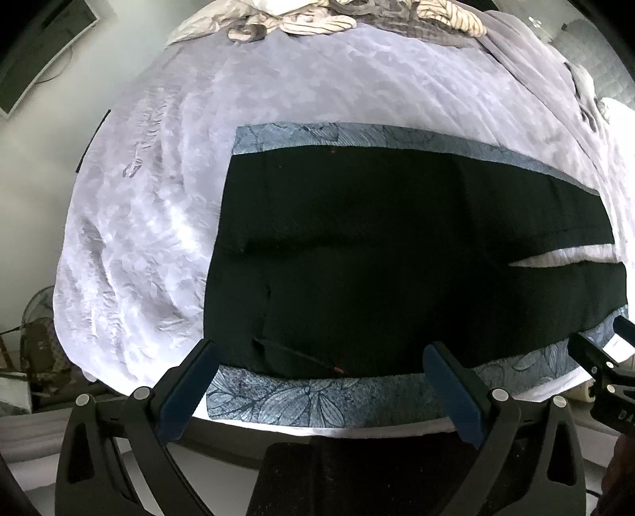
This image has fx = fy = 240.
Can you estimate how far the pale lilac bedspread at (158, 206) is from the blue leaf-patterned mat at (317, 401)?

Around 35.6 cm, point to point.

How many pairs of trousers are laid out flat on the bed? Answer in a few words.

One pair

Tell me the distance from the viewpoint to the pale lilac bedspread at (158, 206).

I'd estimate 31.9 cm.

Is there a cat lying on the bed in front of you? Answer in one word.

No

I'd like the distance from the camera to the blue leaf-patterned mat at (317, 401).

Looks like 22.1 cm.

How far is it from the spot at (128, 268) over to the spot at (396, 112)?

Just about 49.3 cm.

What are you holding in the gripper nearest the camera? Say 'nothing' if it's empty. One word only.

Nothing

